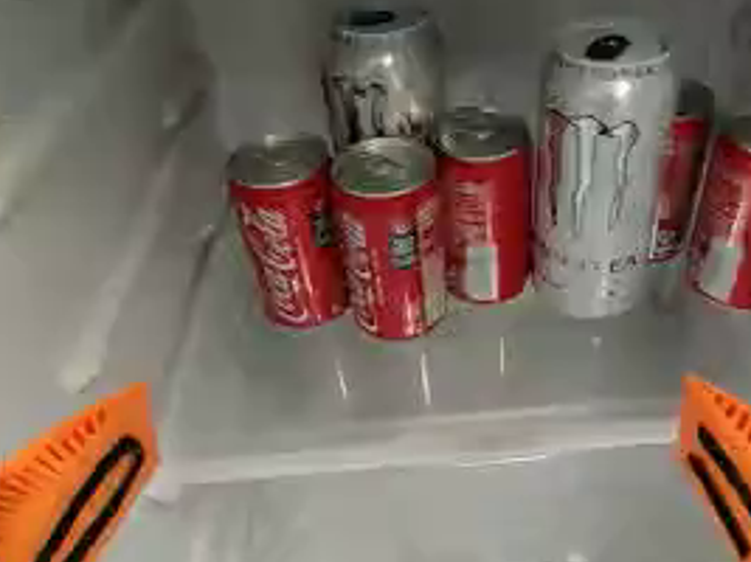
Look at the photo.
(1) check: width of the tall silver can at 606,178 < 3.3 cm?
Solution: No.
